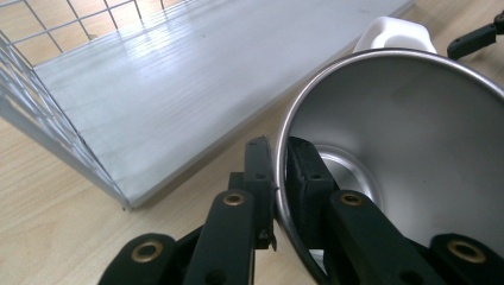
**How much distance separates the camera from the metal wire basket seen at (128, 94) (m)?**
The camera is 0.204 metres from the metal wire basket seen at (128, 94).

